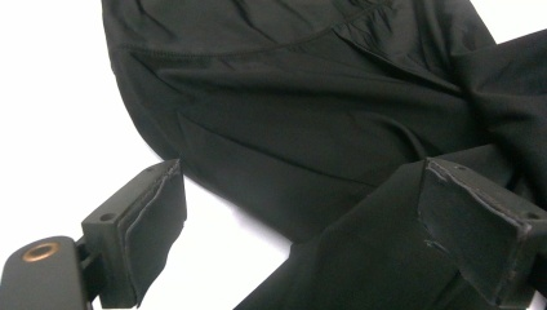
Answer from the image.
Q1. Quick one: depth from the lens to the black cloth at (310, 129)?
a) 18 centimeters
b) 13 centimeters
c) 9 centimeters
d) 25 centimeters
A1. a

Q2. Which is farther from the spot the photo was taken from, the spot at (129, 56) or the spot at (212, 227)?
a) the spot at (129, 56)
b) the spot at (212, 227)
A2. a

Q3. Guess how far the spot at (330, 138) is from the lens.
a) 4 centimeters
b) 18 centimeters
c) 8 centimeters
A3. b

